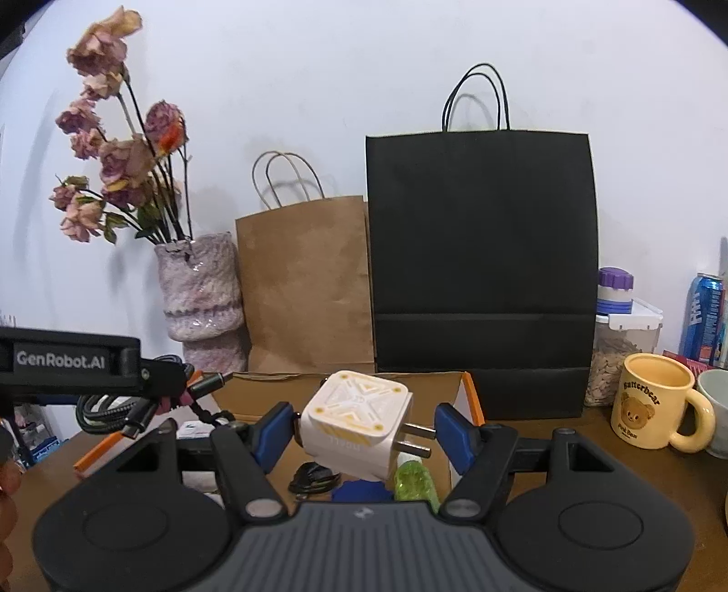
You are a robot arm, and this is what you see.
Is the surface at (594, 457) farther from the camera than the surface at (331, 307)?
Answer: no
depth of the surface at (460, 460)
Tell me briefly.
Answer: Roughly 0.098 m.
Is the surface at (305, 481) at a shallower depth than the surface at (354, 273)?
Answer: yes
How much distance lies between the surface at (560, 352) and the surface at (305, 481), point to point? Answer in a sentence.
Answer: It's about 0.297 m.
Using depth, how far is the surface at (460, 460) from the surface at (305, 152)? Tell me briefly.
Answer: Approximately 0.479 m.
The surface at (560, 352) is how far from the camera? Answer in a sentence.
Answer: The surface at (560, 352) sits about 0.332 m away.
